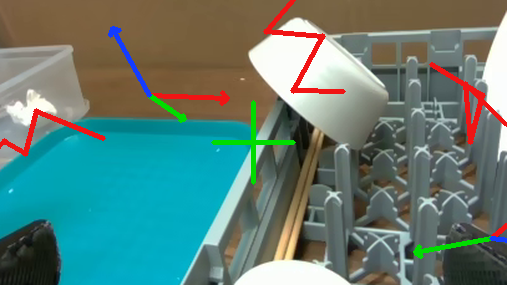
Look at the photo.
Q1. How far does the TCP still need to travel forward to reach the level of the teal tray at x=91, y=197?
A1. 27.3 centimeters from the fingertips.

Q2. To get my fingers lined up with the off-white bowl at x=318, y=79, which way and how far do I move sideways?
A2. Maybe 4.5 centimeters to the right.

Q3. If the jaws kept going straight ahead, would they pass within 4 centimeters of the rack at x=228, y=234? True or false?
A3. false

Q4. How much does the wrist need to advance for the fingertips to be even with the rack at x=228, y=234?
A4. Around 10.1 centimeters to go.

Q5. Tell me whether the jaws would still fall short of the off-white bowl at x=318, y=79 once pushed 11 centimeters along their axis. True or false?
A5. true

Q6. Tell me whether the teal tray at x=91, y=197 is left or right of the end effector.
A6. Left!

